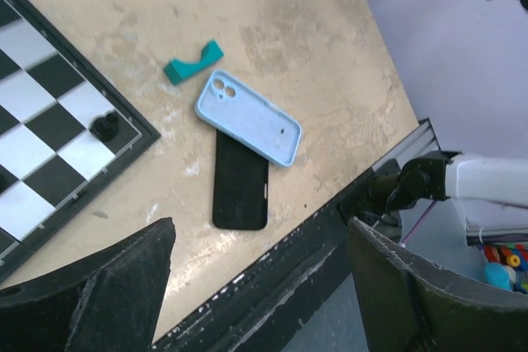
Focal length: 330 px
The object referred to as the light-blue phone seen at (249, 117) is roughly 0.154 metres long.
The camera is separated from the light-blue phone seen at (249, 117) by 0.445 metres.
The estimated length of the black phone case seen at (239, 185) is 0.112 metres.
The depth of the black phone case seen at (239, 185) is 0.425 metres.
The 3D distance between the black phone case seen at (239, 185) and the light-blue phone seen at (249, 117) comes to 0.094 metres.
